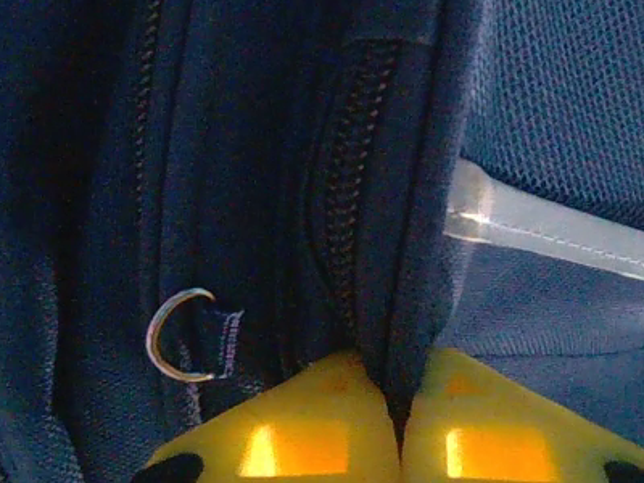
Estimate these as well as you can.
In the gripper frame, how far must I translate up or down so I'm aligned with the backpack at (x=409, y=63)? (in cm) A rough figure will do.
5 cm up
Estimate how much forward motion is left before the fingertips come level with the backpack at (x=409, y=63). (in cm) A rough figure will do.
About 1 cm
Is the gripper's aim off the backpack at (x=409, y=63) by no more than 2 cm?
No
